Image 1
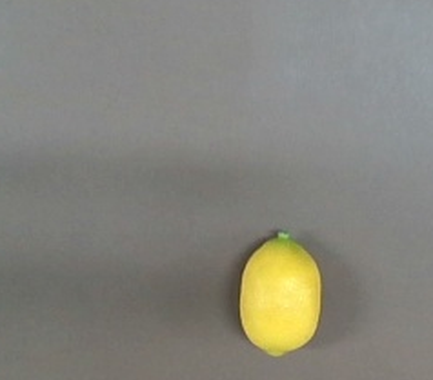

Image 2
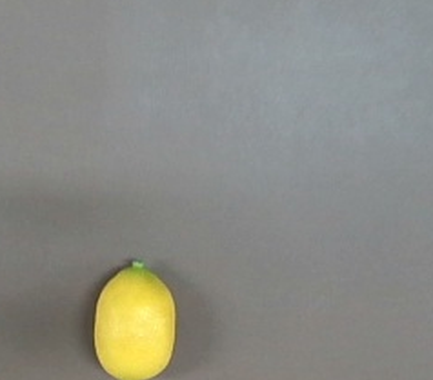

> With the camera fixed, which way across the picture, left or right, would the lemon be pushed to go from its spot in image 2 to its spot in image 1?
right
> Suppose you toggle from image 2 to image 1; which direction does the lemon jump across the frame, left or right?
right
